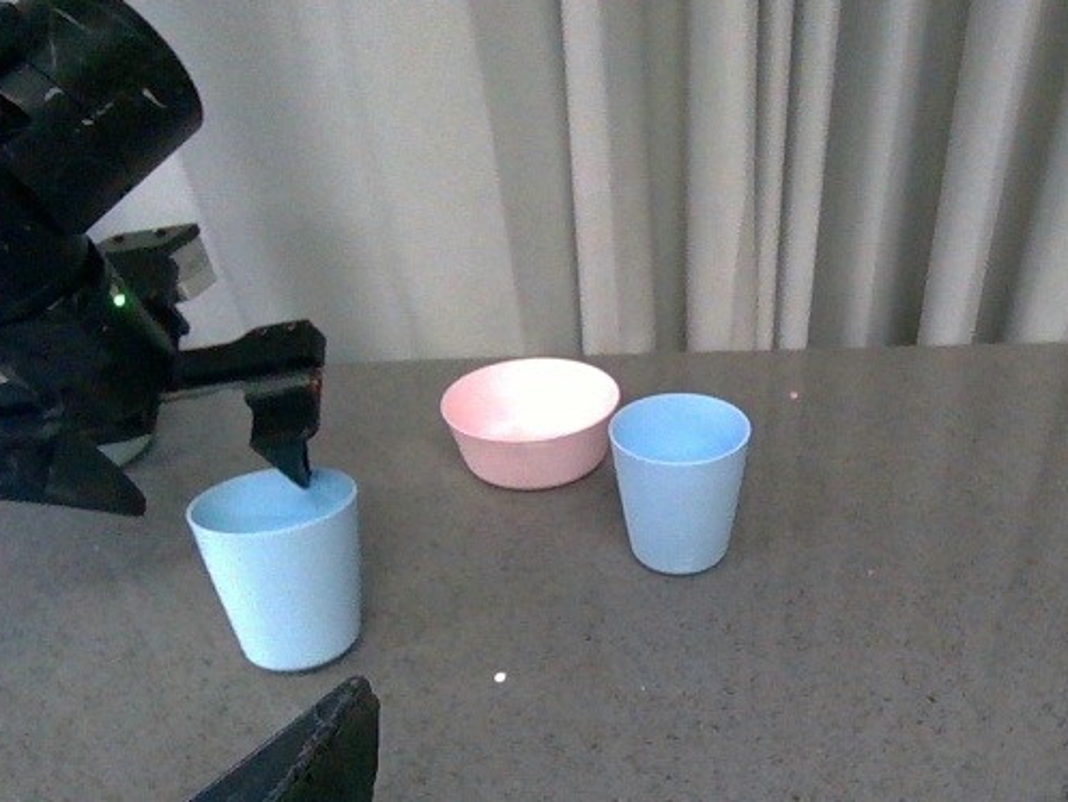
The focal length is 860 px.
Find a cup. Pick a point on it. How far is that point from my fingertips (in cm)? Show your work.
Where the fingertips would meet: at (725, 697), depth ≈ 10.0 cm
Cup: at (278, 542), depth ≈ 37.1 cm
Forward = object depth - fingertip depth = 37.1 - 10.0 = 27.1 cm
Right of the fingertips ≈ -17.3 cm
Down from the fingertips ≈ -0.6 cm
Straight-line distance = √(forward² + right² + down²) = √(27.1² + (-17.3)² + (-0.6)²) = 32.2 cm
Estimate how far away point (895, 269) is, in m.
0.75
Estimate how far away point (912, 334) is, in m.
0.78
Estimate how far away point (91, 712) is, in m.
0.41
